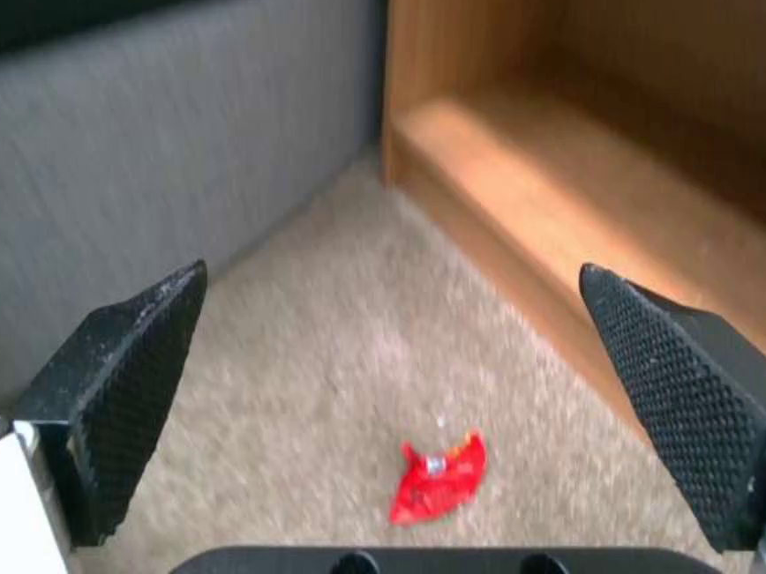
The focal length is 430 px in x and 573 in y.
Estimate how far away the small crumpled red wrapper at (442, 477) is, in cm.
31.8
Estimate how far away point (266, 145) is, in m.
0.387
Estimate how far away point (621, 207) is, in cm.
39.5
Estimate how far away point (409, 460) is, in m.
0.329
